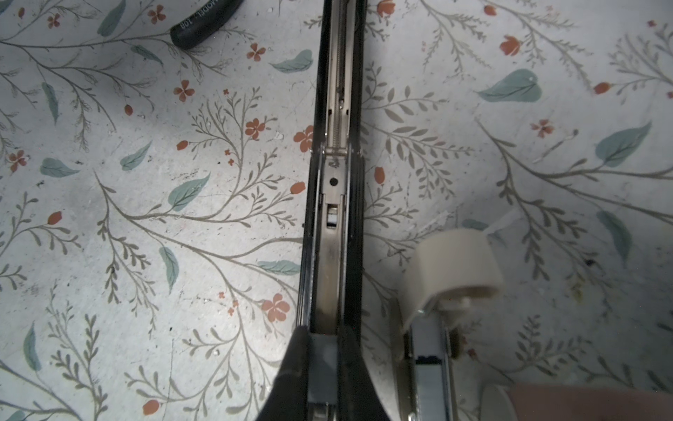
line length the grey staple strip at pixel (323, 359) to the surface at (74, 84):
10 in.
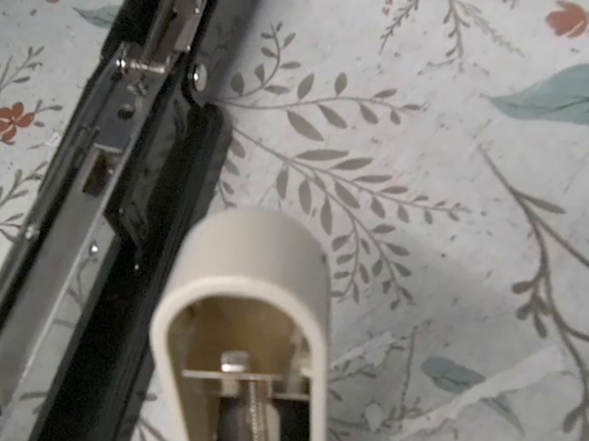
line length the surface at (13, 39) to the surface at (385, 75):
5 in.
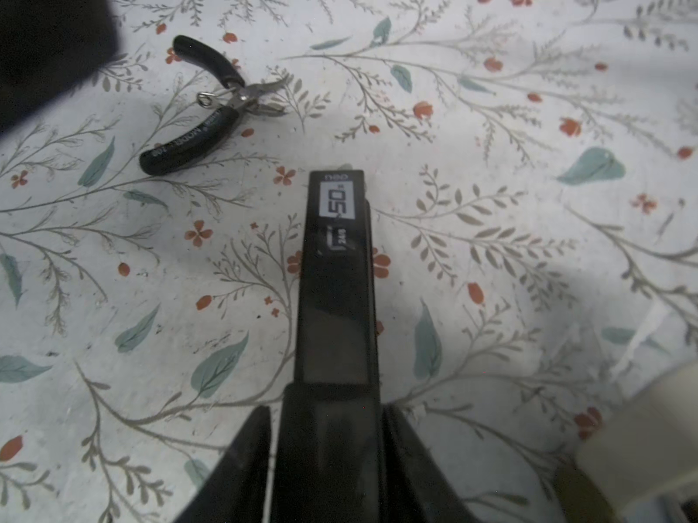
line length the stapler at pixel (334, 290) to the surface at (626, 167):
7 in.
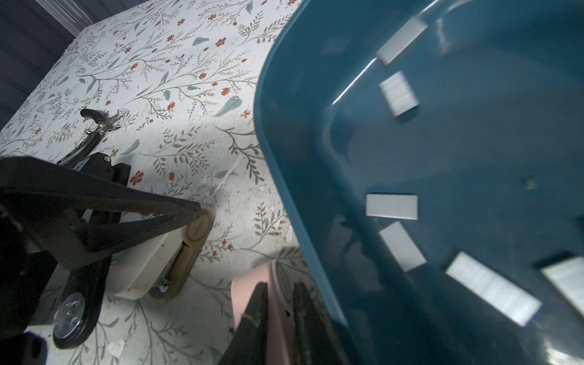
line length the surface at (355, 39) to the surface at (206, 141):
6 in.
